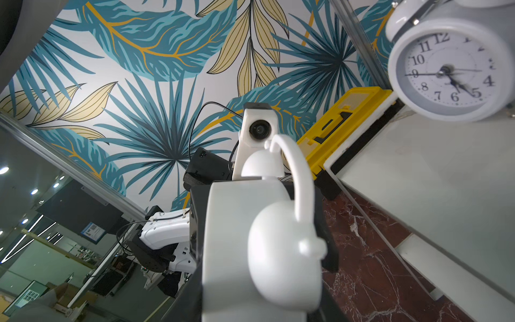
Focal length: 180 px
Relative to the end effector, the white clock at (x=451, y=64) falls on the right.
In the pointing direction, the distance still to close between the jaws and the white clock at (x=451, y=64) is 8.8 cm.
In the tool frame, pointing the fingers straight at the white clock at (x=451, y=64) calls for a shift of 14.6 cm to the right and 8.6 cm up.
